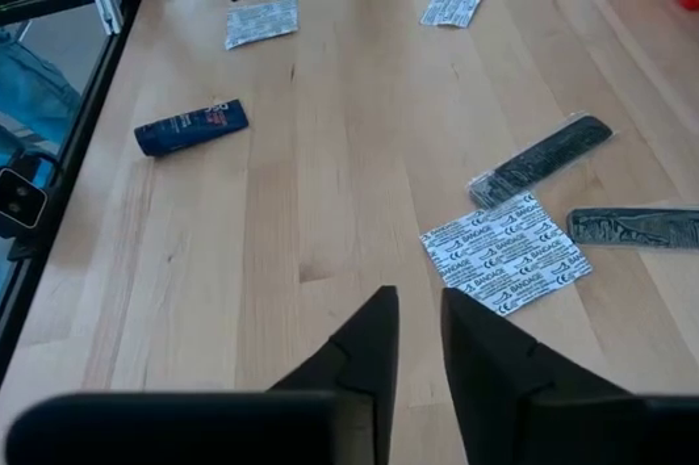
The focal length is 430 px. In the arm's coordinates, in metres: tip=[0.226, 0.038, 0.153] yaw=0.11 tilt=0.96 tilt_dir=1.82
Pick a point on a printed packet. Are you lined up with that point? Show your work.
Printed packet: at (503, 256)
Going straight down, the gripper lands at: (456, 422)
Error right in the image: about 0.042 m
Error up in the image: about 0.107 m
Image right, in the arm's axes = (cos(yaw), sin(yaw)) = (cos(0.11), sin(0.11)) = (0.994, 0.110)
Image up, in the arm's axes = (-sin(yaw), cos(yaw)) = (-0.110, 0.994)
Move = error right * image right + error up * image up = 0.042 * (0.994, 0.110) + 0.107 * (-0.110, 0.994) = (0.030, 0.111) m
Goal = tip + move = (0.226, 0.038) + (0.030, 0.111) = (0.256, 0.149) m
Length of the move = sqrt(0.030^2 + 0.111^2) = 0.115 m
Lined up (within 0.02 m)? 0.115 >= 0.02, so no
